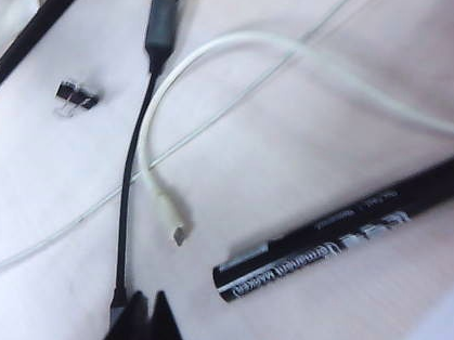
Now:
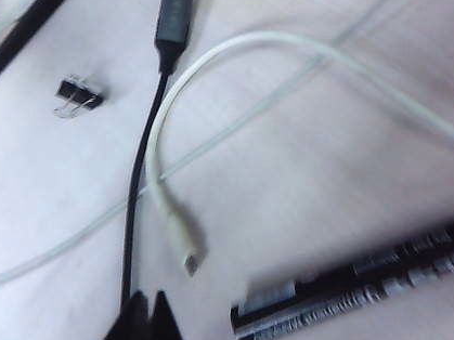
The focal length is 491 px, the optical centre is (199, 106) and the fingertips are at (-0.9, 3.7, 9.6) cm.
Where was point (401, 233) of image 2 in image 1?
[358, 195]
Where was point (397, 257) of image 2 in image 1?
[352, 212]
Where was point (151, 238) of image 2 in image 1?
[143, 219]
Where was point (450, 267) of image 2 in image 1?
[397, 219]
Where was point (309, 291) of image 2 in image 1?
[279, 248]
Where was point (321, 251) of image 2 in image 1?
[291, 216]
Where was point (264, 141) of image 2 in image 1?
[243, 127]
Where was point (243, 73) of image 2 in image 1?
[224, 70]
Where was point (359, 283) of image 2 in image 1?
[321, 240]
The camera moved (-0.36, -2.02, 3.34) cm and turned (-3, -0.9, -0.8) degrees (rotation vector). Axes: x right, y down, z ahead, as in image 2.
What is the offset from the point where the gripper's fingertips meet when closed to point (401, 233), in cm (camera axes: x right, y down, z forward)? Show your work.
Same point in image 1: (358, 195)
Lens distortion: small
Without the rotation = (358, 195) rotated by (3, 0.9, 0.8) degrees = (364, 171)
Shift in y = 171 - 233 = -62 px
Pixels from centre = 171 - 106 = 65 px
Depth = (focal length * move down - pixels from centre * move ahead) / shift = (491 * (-2.02) - 65 * 3.34) / (-62) = (-991.82 - 217.1) / (-62) = -1208.92 / (-62) = 19.5 cm
Right of the camera = (x - centre x) * depth / focal length = (401 - 199) * 19.5 / 491 = 8.0 cm
Down from the camera = (y - centre y) * depth / focal length = (233 - 106) * 19.5 / 491 = 5.0 cm
Offset = (right, down, depth) - fingertips = (8.0, 5.0, 19.5) - (-0.9, 3.7, 9.6) = (8.9, 1.3, 9.9) cm
Would closing now pinch that exact spot? no
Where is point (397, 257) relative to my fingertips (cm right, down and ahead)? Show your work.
Same point in image 1: (352, 212)
Lens distortion: small
Without the rotation = (352, 212) rotated by (3, 0.9, 0.8) degrees = (358, 188)
Shift in y = 188 - 257 = -69 px
Pixels from centre = 188 - 106 = 82 px
Depth = (focal length * move down - pixels from centre * move ahead) / shift = (491 * (-2.02) - 82 * 3.34) / (-69) = (-991.82 - 273.88) / (-69) = -1265.7 / (-69) = 18.3 cm
Right of the camera = (x - centre x) * depth / focal length = (397 - 199) * 18.3 / 491 = 7.4 cm
Down from the camera = (y - centre y) * depth / focal length = (257 - 106) * 18.3 / 491 = 5.6 cm
Offset = (right, down, depth) - fingertips = (7.4, 5.6, 18.3) - (-0.9, 3.7, 9.6) = (8.3, 1.9, 8.7) cm
Would closing now pinch that exact spot? no
